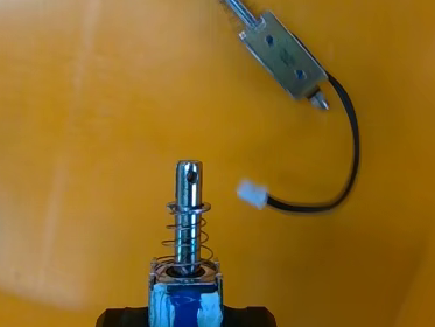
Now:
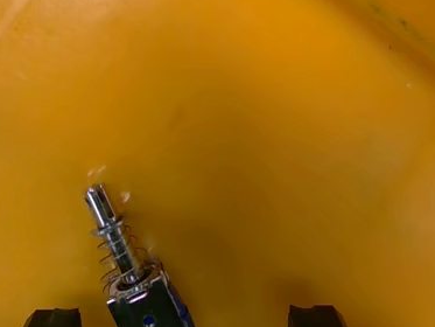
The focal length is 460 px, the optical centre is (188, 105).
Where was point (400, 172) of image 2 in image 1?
out of view
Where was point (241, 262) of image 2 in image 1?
[325, 0]
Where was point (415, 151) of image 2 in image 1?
out of view
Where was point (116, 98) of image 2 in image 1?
out of view
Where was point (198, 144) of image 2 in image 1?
out of view
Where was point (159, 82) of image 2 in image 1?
out of view
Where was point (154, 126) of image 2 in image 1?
out of view
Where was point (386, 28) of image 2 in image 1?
out of view
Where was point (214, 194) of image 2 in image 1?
out of view
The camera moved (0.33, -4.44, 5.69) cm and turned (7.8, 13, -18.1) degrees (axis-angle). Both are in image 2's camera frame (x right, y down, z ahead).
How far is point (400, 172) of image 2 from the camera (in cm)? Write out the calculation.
Same point in image 1: out of view, so can't triangulate
Depth ≈ 12.2 cm
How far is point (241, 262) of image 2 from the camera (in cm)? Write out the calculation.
Same point in image 1: (325, 0)
Lens distortion: small
Without the rotation = (325, 0) rotated by (-7.8, -13, 18.1) degrees = (231, 95)
Shift in y = 95 - 262 = -167 px
Pixels from centre = 95 - 105 = -10 px
Depth = (focal length · move down - pixels from centre · move ahead) / shift = (460 · (-4.44) - (-10) · 5.69) / (-167) = (-2042.4 - (-56.9)) / (-167) = -1985.5 / (-167) = 11.9 cm
